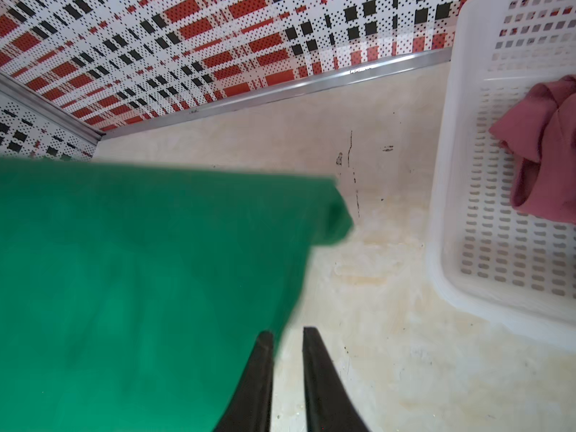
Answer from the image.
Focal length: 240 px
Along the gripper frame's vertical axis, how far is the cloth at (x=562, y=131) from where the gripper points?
4.6cm up.
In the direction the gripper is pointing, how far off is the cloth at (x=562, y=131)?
18.8cm.
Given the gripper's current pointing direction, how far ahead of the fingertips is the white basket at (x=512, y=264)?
15.1cm.
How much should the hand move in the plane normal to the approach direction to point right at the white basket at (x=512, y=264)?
25.3cm right, 8.3cm down.
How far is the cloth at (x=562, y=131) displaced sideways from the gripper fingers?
28.1cm right.
